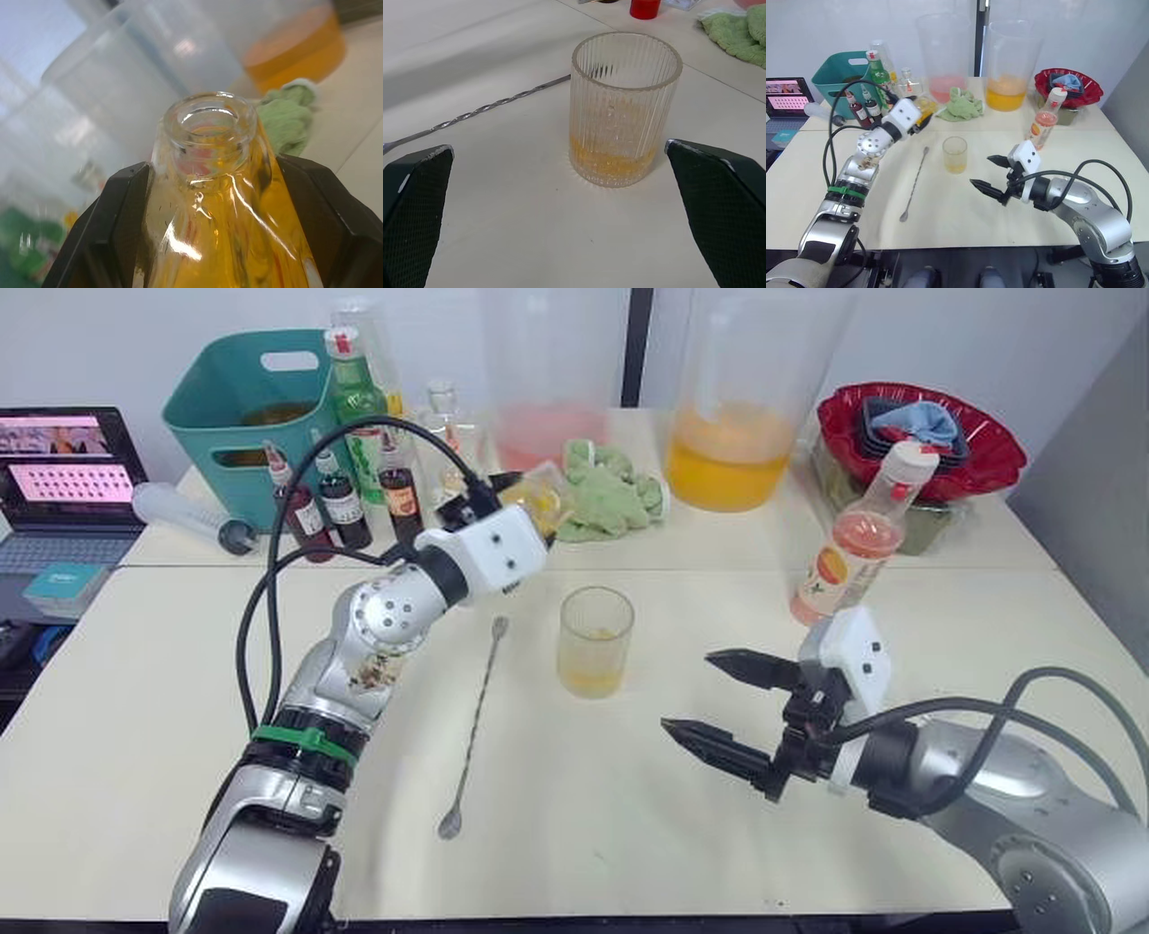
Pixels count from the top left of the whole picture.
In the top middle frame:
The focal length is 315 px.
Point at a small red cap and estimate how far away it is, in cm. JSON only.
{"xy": [645, 5], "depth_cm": 41.2}
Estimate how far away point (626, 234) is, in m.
0.213
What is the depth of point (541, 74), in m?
0.347
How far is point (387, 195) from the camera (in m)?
0.066
